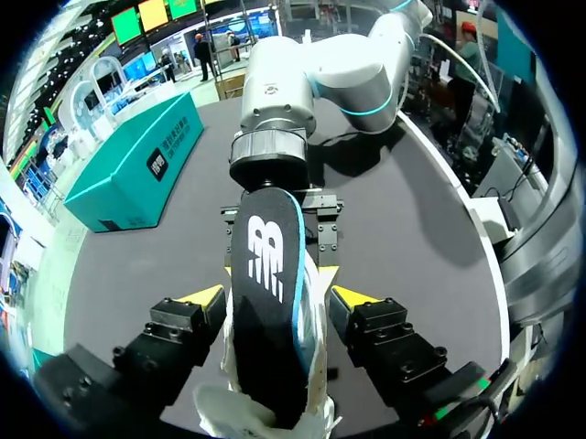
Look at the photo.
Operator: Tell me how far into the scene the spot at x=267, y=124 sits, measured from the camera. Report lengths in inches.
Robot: 7.7 inches
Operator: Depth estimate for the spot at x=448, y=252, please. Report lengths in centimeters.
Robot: 22.1 centimeters
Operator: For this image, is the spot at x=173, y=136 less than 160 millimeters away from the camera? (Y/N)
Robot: N
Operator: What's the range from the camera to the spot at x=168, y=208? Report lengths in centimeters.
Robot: 34.4 centimeters
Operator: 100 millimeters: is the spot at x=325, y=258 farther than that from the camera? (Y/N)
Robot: Y
